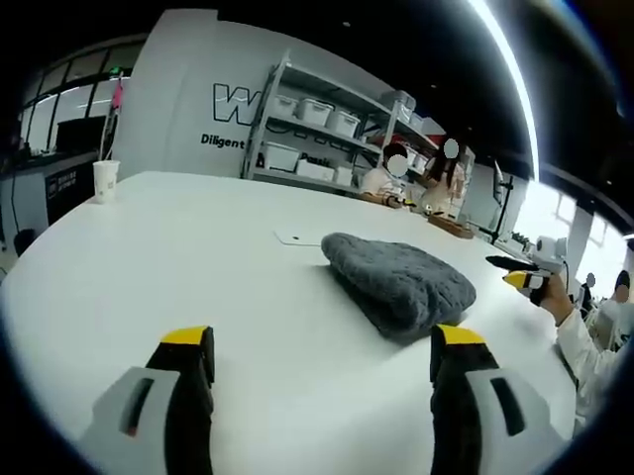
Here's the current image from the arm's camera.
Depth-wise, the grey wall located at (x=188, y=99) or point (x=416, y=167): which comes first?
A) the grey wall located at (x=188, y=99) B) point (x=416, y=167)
A
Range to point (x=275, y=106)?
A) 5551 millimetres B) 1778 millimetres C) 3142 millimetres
B
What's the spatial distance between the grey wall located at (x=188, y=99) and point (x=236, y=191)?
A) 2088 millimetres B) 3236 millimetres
A
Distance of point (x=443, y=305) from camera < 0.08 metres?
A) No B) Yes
A
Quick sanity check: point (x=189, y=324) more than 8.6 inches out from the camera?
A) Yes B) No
B
